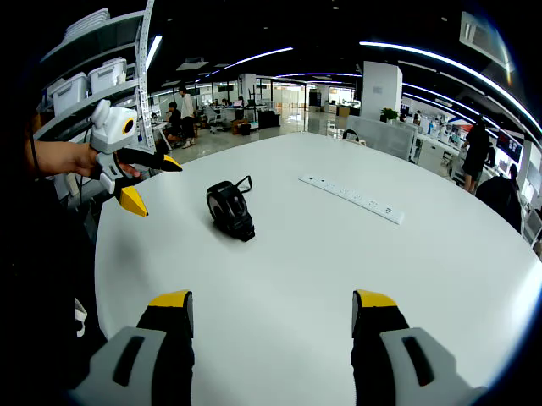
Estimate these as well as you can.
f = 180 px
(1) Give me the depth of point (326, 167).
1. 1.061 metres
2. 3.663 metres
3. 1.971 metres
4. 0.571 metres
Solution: 4
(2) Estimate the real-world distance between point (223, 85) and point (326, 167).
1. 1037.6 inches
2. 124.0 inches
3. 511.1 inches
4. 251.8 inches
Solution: 4
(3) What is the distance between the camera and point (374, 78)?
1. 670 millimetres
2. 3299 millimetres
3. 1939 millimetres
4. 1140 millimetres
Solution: 2
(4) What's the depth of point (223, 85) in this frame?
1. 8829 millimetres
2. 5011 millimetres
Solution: 2
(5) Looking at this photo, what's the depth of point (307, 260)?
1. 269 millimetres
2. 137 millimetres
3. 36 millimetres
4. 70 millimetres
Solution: 1
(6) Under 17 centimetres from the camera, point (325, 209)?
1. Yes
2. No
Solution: 2
